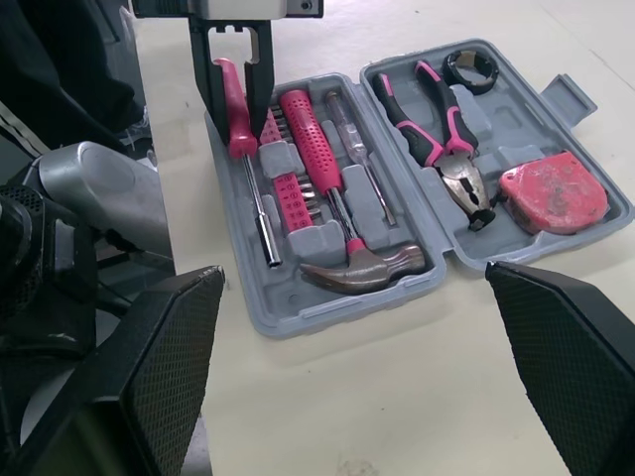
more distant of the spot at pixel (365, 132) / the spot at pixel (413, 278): spot at pixel (365, 132)
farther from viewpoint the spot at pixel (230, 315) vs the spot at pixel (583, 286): spot at pixel (230, 315)
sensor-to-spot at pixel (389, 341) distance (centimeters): 23.3
